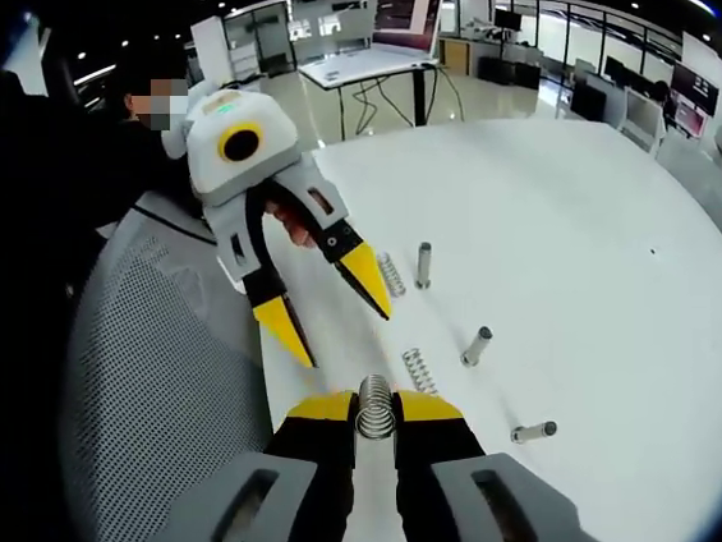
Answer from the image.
(1) Less than 7 cm between the lens and the spring at <375, 409>?
Solution: no
(2) Camera distance of the surface at <518, 439>? (Unit: cm)
Solution: about 16.3 cm
(3) Compute the depth of the surface at <437, 116> in camera coordinates. (Unit: cm)
Solution: about 226.6 cm
(4) Depth reading at the surface at <322, 129>? (Unit: cm)
Solution: about 224.2 cm
(5) Pick the nearer of the surface at <271, 120> and the surface at <304, 56>.
Solution: the surface at <271, 120>
